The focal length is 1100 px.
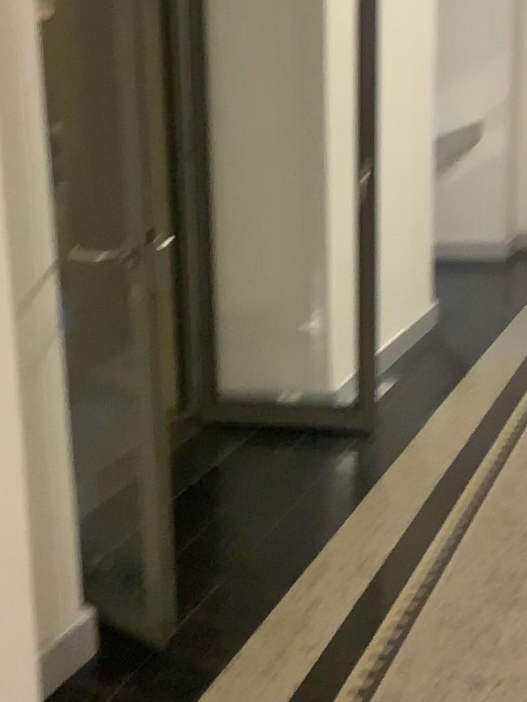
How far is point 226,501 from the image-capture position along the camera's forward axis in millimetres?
3787

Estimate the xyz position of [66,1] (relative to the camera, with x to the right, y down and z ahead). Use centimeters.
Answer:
(-51, -91, 279)

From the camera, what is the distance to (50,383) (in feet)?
8.14

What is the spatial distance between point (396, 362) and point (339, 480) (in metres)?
1.10

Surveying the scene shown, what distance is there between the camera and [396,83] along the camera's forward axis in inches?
177

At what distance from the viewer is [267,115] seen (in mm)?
4239

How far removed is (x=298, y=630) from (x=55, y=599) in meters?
0.71

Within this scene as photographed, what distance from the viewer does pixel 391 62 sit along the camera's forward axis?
14.5 feet

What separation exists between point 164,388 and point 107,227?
1.40 feet

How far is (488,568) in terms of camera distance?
3.37 metres

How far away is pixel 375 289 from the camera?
178 inches

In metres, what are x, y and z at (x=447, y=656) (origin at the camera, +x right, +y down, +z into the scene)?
(0.47, 0.78, 2.89)

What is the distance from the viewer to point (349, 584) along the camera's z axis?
323cm

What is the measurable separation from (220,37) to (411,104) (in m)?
0.96

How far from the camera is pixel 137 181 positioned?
8.38 feet

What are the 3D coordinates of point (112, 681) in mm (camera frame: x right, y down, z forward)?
(-376, 822, 2777)
